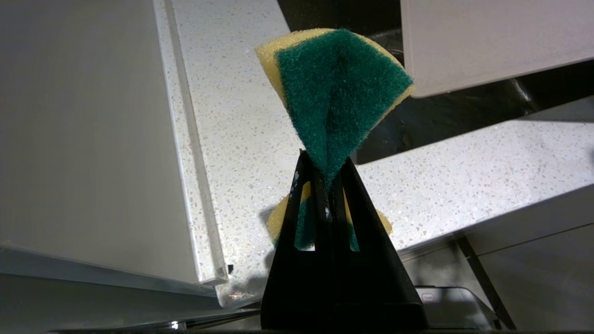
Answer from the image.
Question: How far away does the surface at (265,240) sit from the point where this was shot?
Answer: Roughly 29.6 centimetres.

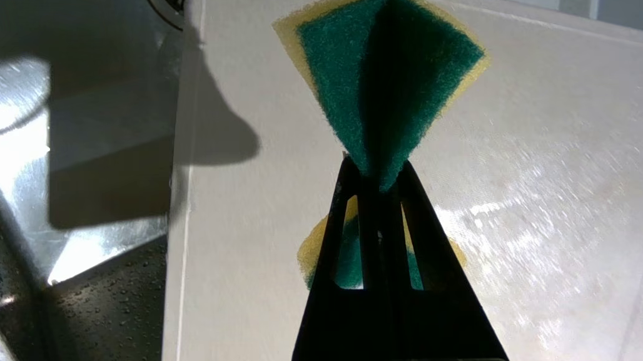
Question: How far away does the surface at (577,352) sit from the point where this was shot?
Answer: Roughly 26.7 centimetres.

